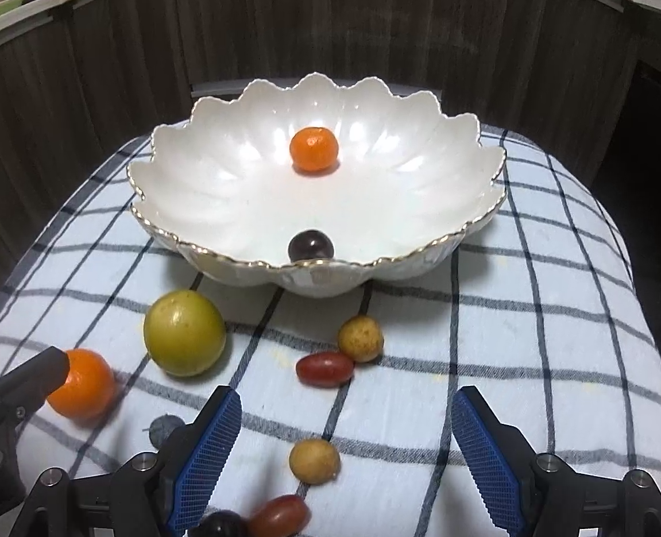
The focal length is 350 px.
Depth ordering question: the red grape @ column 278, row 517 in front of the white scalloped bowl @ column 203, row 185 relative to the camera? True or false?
true

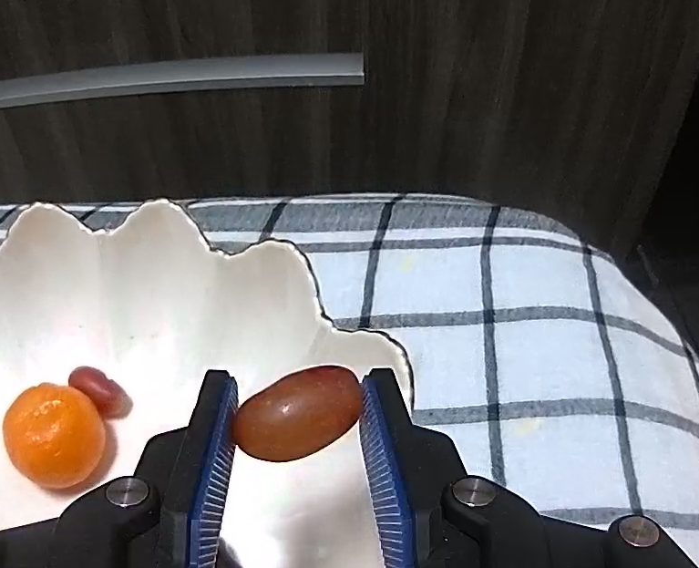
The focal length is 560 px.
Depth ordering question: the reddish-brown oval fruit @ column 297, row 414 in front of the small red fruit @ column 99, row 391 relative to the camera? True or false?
true

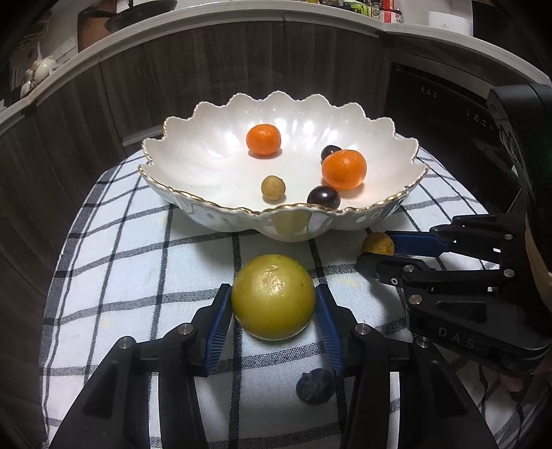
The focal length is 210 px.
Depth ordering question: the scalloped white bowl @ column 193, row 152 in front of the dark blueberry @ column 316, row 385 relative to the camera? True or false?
false

